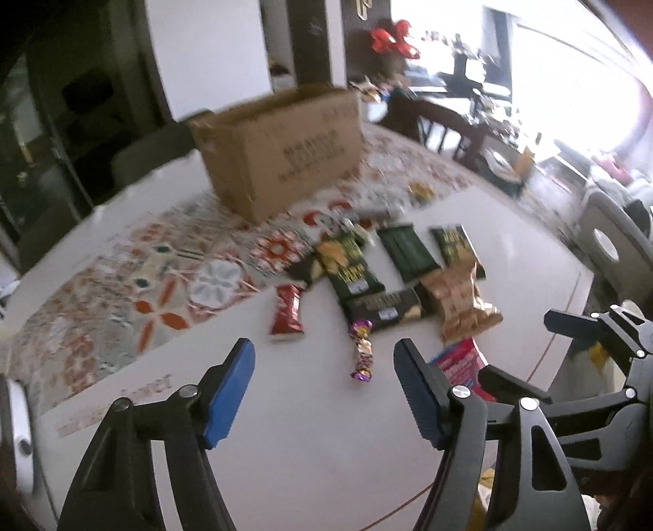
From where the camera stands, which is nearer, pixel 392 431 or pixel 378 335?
pixel 392 431

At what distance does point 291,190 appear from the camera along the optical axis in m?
0.345

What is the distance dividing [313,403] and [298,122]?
31.7 centimetres

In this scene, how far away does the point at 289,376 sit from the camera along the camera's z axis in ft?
0.708

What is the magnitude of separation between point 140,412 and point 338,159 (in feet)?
1.314

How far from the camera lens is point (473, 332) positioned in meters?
0.208

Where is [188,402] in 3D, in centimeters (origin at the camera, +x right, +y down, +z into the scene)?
(-4.5, 4.1, 6.7)

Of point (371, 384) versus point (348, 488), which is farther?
point (371, 384)

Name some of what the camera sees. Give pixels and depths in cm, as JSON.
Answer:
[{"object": "small red packet", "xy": [287, 309], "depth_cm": 24.0}, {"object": "purple-and-gold wrapped candy", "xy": [362, 351], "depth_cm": 20.7}, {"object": "patterned cloth", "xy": [135, 282], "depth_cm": 30.4}]

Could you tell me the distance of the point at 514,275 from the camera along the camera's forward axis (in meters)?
0.261

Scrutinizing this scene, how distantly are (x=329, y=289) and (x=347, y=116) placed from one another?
10.35 inches

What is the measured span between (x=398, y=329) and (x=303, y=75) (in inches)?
139.54

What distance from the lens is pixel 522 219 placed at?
326mm

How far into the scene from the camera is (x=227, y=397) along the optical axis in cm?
8.0

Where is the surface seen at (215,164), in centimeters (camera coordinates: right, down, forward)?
(-15.4, -16.1, 30.9)

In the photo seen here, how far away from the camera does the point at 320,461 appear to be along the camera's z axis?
166 millimetres

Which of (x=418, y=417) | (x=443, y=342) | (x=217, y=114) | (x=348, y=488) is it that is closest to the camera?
(x=418, y=417)

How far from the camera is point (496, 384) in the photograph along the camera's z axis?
0.102m
